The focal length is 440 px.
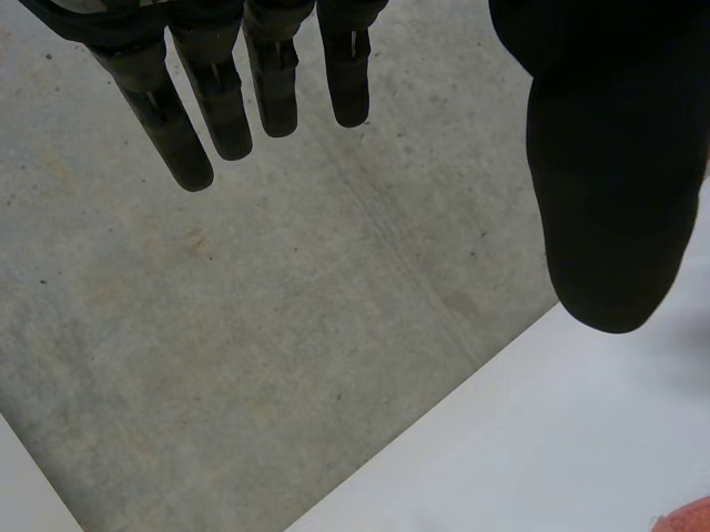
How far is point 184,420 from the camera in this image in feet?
1.958

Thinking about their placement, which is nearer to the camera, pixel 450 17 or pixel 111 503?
pixel 111 503

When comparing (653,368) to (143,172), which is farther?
(143,172)

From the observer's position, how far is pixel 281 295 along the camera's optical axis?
0.644 m

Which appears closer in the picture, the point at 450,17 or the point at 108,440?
the point at 108,440

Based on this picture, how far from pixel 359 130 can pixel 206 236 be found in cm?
29.3

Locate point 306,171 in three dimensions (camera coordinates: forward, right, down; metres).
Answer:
(0.675, -0.076, -0.153)

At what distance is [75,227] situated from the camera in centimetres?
59.8

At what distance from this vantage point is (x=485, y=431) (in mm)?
499

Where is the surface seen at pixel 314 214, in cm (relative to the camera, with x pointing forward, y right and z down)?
(66.9, -6.4, -8.5)

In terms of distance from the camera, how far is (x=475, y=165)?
73.6 centimetres

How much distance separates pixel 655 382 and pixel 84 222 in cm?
70.0

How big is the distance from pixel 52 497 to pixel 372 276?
50.5cm

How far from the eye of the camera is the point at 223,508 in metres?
0.593

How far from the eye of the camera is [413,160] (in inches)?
28.10

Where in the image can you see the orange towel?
(687, 519)

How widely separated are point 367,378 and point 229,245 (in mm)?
285

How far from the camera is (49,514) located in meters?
0.516
